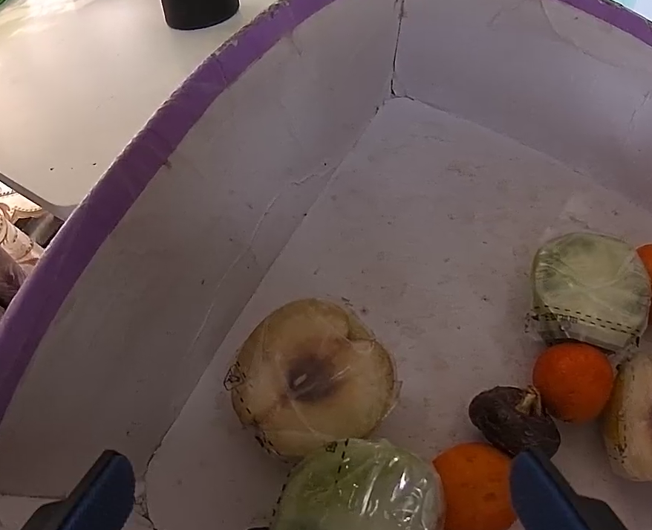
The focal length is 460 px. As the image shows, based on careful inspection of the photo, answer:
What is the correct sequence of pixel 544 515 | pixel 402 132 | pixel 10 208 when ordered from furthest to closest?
pixel 10 208, pixel 402 132, pixel 544 515

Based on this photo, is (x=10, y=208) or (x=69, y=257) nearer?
(x=69, y=257)

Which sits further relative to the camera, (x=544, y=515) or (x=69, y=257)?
(x=69, y=257)

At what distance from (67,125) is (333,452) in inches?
11.08

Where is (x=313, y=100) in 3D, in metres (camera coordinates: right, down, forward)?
(-0.006, -0.077, 0.205)

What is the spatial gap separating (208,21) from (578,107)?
0.286m

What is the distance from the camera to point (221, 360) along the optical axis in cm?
20.7

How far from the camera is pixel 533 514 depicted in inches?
3.40

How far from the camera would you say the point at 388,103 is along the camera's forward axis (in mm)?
290

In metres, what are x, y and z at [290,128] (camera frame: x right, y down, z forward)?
(-0.016, -0.061, 0.199)

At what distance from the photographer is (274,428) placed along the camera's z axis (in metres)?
0.164

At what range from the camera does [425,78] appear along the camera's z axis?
0.274 metres

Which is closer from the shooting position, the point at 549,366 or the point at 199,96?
the point at 199,96

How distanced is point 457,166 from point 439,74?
0.202 feet

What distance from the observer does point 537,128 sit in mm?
262

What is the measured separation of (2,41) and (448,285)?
53.1 centimetres

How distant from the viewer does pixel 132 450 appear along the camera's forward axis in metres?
0.164

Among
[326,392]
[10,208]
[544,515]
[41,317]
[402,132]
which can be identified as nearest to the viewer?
[544,515]

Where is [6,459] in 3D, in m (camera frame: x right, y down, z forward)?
(-0.087, 0.049, 0.093)

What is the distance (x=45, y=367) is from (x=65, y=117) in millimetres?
249

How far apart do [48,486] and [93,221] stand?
8.5cm

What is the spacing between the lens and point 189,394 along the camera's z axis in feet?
0.647

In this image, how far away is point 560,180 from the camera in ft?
0.857
